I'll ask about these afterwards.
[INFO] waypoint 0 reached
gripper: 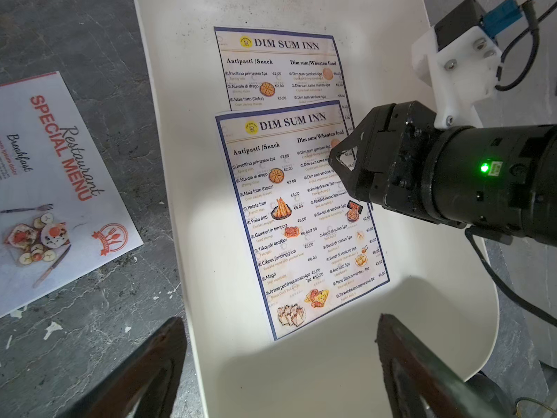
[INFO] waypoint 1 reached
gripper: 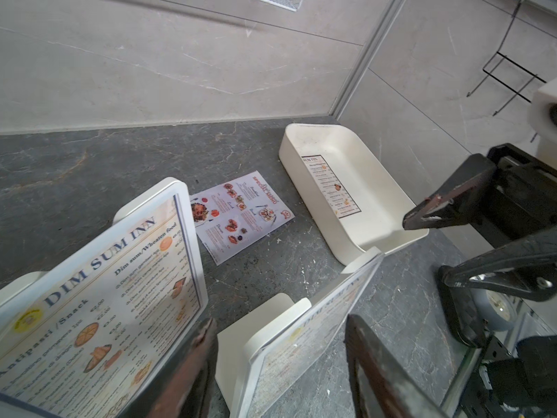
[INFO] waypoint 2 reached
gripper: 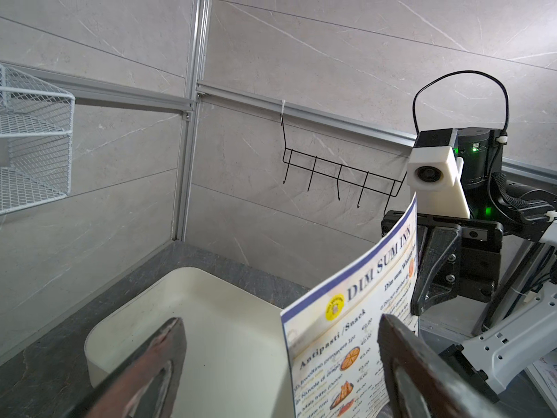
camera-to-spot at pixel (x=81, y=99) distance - 41.7 centimetres
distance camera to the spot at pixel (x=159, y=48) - 54.8 centimetres
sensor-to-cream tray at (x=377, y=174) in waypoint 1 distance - 63.4 centimetres
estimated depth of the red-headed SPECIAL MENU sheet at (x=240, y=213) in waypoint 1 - 46.9 centimetres
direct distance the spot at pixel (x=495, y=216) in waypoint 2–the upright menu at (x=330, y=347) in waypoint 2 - 28.2 centimetres
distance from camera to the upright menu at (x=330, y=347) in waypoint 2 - 12.6 centimetres
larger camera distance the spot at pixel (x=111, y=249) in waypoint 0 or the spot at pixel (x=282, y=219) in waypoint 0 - the spot at pixel (x=282, y=219) in waypoint 0
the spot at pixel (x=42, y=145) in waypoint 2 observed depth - 31.5 centimetres
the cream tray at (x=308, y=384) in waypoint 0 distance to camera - 19.6 centimetres
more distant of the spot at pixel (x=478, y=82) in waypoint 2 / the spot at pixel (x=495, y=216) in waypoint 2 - the spot at pixel (x=478, y=82) in waypoint 2
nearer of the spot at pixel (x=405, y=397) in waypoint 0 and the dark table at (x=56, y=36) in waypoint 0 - the spot at pixel (x=405, y=397) in waypoint 0
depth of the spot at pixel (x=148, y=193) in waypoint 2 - 65.1 centimetres
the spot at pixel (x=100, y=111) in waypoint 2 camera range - 45.7 centimetres
